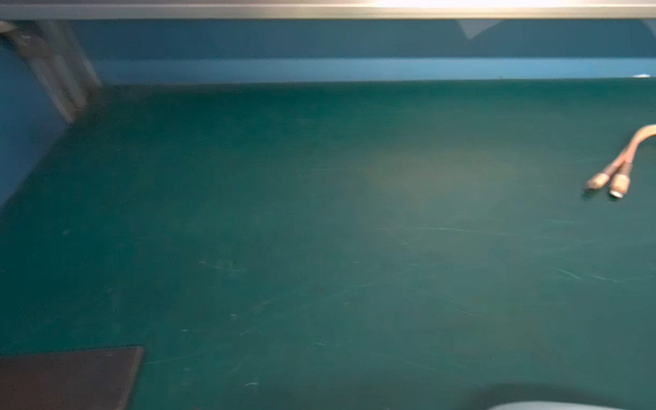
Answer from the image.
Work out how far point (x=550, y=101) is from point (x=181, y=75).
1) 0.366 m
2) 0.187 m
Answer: 1
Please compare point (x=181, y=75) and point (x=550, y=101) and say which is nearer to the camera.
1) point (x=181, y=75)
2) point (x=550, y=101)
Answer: 2
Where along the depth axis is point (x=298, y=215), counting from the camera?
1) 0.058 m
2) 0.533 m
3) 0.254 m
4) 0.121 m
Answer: 3
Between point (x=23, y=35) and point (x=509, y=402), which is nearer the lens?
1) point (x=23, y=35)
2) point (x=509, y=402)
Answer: 2
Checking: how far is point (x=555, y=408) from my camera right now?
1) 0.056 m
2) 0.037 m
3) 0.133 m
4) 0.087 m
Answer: 3
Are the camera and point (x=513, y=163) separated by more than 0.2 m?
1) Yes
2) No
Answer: 1
